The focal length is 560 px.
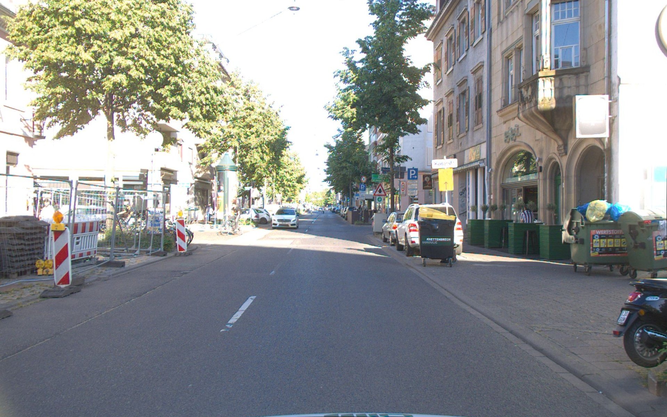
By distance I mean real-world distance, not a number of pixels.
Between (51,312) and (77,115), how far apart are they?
14.1m

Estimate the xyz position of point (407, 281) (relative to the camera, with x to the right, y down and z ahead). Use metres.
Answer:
(1.50, 1.59, 12.32)

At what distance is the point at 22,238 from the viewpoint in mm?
12165

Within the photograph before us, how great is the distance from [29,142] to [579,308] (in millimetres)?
22508

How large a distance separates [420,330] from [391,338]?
0.66 meters

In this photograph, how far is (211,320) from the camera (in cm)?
775

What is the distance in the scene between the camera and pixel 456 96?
3025 cm

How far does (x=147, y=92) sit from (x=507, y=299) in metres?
14.8

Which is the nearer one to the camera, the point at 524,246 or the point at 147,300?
the point at 147,300

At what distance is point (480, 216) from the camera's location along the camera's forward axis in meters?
25.8

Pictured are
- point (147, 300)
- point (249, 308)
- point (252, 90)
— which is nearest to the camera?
point (249, 308)

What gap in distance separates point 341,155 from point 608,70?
65.7m

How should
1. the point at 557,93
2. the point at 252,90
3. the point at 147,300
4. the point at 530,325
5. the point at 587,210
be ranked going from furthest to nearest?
1. the point at 252,90
2. the point at 557,93
3. the point at 587,210
4. the point at 147,300
5. the point at 530,325

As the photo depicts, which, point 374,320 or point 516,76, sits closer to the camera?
point 374,320

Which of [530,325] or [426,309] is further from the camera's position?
[426,309]

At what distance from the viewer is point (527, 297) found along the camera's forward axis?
9.82 meters

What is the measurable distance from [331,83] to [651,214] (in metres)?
19.5

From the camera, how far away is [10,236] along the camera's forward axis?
1182 cm

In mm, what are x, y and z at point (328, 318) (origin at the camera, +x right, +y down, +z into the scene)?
(-143, 1531, 7972)

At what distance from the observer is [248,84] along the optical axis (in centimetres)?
4589

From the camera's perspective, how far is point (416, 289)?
11159 millimetres

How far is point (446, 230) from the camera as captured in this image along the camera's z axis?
1525cm

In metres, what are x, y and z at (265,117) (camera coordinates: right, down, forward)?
(-5.97, -6.78, 45.44)
